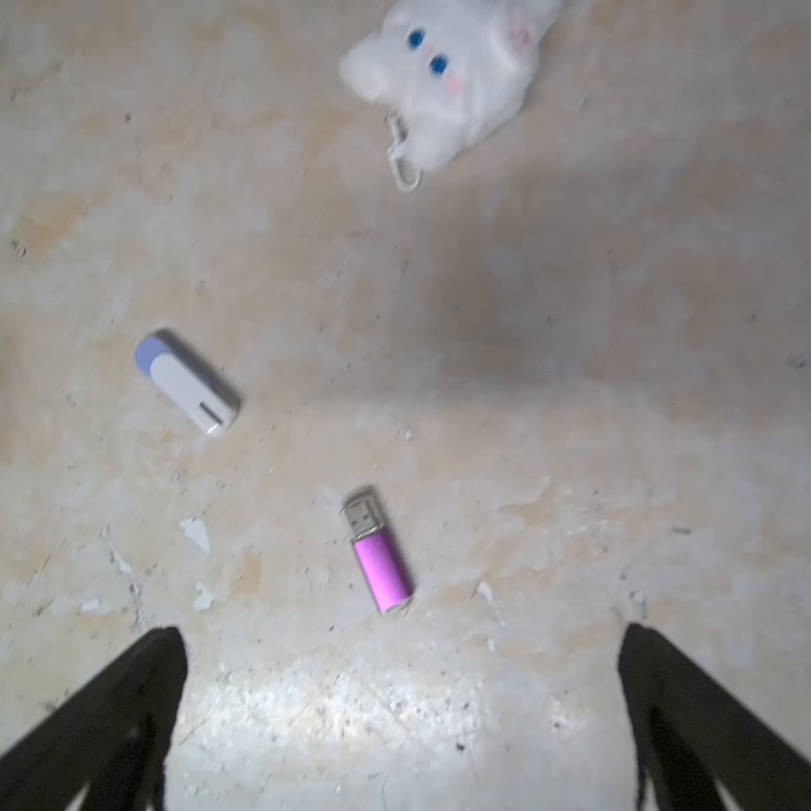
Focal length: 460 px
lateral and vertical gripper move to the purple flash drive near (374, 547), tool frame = 1 centimeter to the left, 6 centimeters down
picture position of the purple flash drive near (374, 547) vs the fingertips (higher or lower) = higher
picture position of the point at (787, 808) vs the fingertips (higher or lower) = lower
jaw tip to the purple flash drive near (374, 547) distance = 12 centimeters
